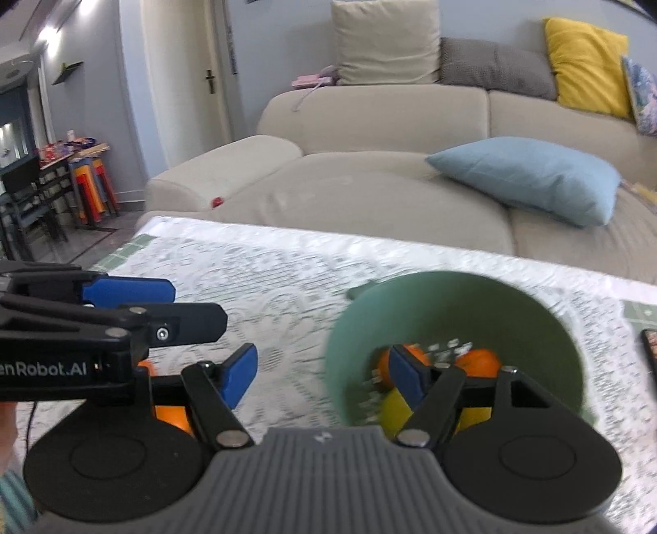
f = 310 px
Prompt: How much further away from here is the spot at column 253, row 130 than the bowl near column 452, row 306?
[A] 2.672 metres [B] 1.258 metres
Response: B

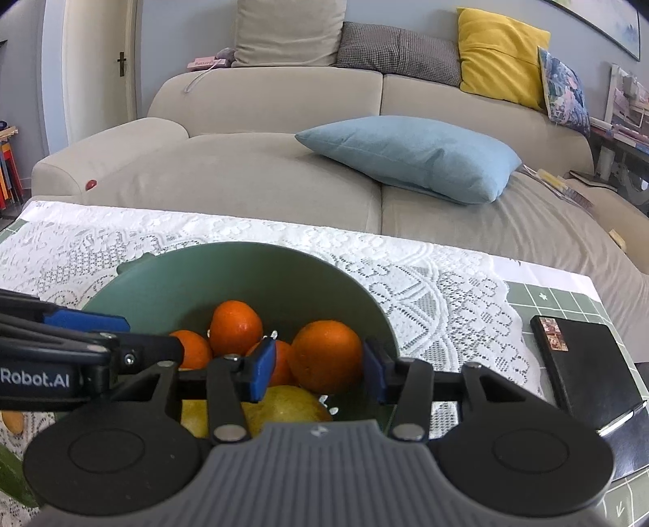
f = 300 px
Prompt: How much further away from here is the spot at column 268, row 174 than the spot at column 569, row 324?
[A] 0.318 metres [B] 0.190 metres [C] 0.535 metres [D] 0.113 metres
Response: A

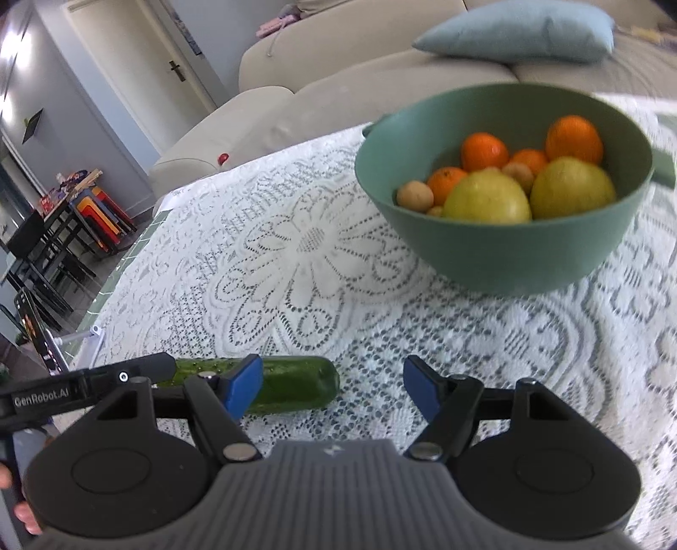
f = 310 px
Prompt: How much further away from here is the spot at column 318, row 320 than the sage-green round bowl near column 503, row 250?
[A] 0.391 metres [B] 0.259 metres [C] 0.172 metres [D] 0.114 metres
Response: D

